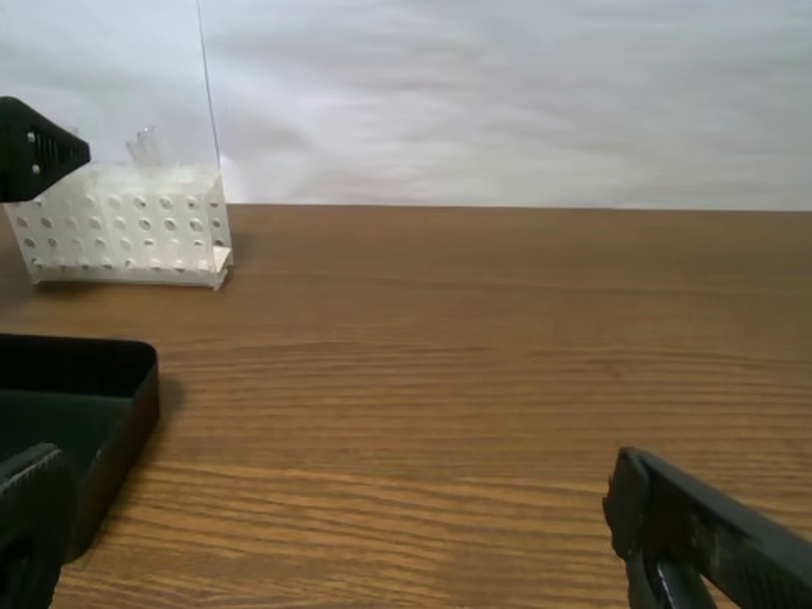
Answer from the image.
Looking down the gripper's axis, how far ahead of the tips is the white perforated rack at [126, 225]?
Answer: 36.5 cm
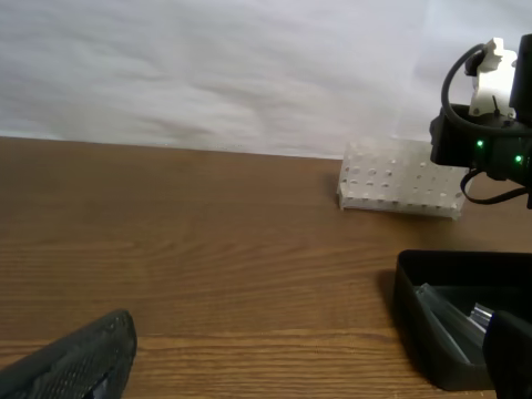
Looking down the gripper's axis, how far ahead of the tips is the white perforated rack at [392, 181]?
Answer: 38.6 cm
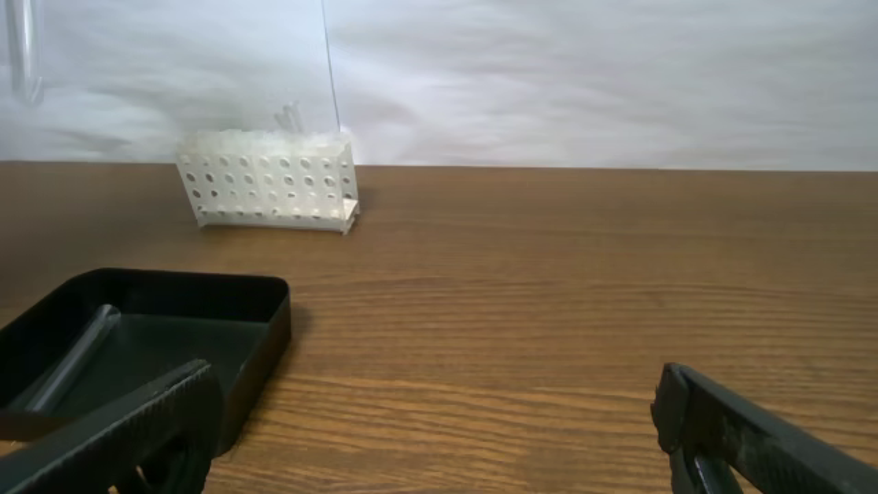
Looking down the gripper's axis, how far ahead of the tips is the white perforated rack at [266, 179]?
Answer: 36.5 cm
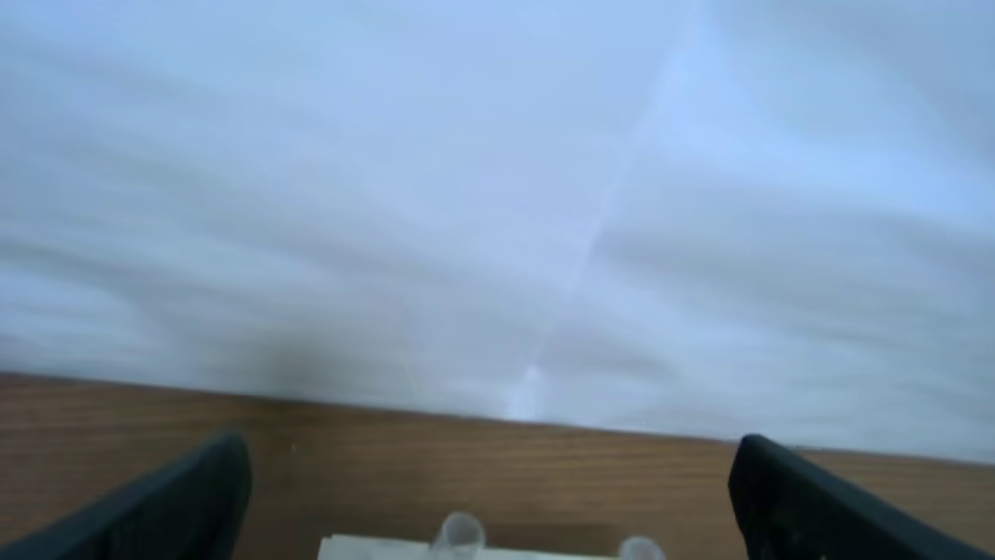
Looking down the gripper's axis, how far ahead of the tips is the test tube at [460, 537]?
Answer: 8.4 cm
